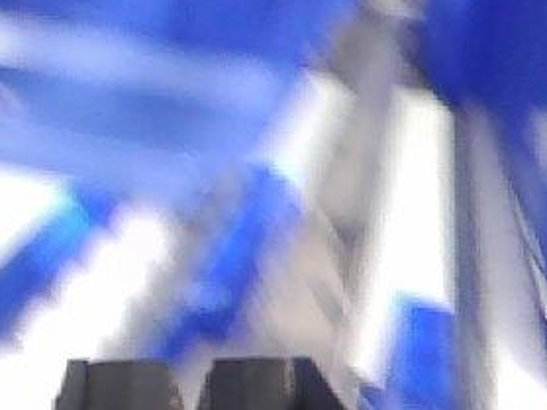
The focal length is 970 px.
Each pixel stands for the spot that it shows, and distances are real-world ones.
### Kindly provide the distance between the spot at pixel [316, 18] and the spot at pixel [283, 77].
4.6 cm

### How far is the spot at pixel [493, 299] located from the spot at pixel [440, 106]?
35.3 cm

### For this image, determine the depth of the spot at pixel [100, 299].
38.1 cm

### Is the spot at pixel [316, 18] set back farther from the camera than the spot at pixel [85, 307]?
Yep

